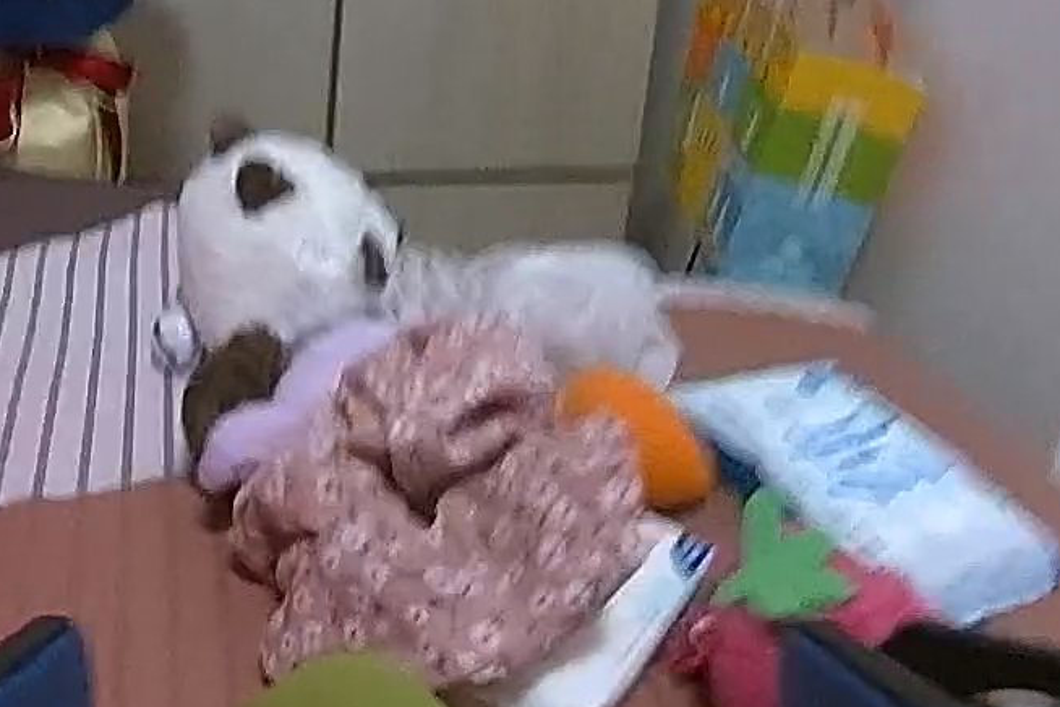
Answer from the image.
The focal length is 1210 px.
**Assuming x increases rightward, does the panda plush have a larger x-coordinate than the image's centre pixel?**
No

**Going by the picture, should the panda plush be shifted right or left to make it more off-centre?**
Left

